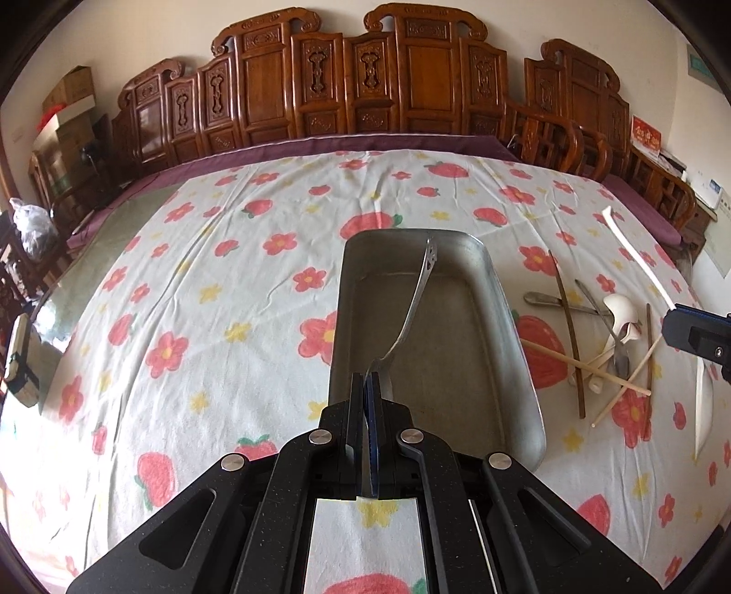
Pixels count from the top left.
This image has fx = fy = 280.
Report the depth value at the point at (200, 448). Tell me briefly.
17.3 cm, roughly.

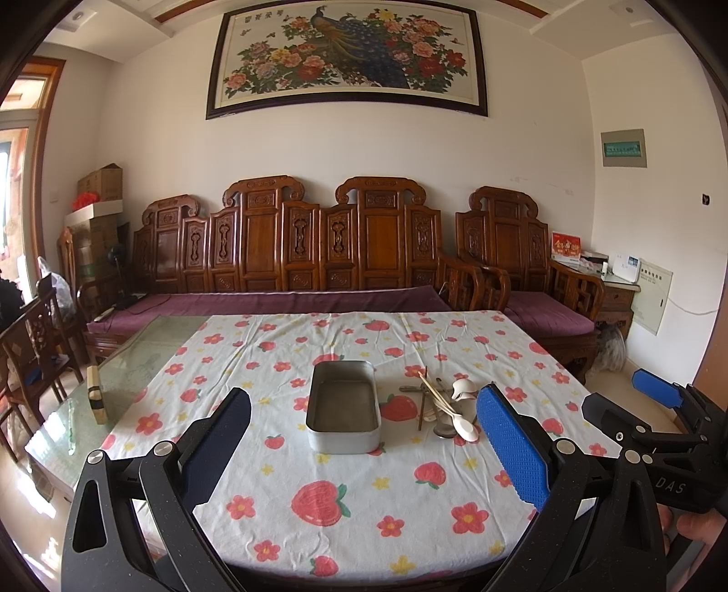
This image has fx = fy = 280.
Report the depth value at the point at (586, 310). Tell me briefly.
121.3 cm, roughly.

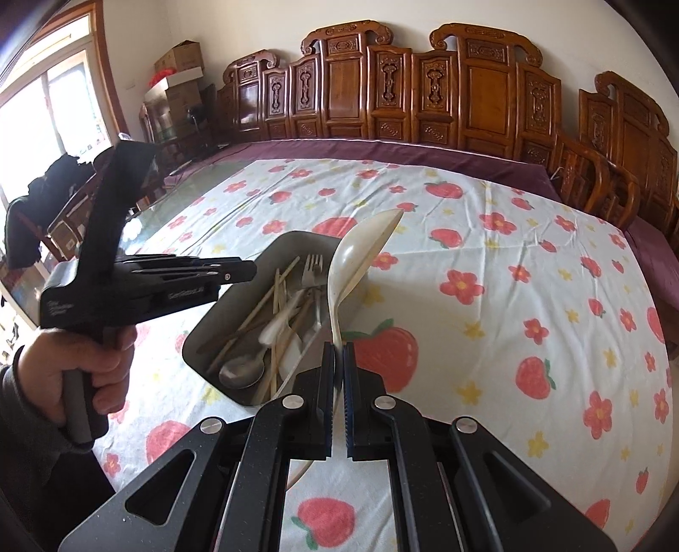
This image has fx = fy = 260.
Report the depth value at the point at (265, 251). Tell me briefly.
30.8 cm, roughly.

